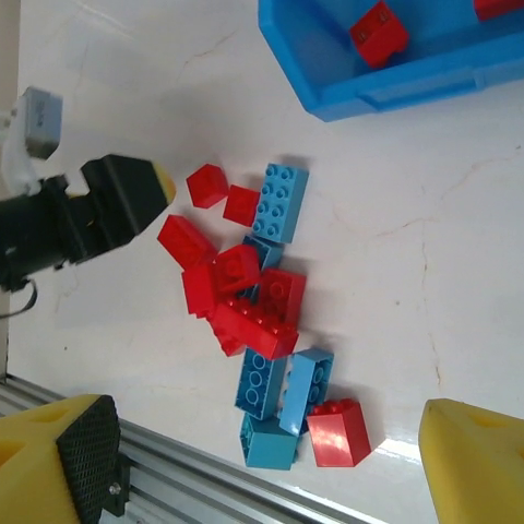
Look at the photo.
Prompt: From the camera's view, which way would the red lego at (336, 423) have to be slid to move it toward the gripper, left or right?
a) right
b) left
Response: b

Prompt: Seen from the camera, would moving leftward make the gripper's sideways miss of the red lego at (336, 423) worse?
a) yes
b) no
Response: a

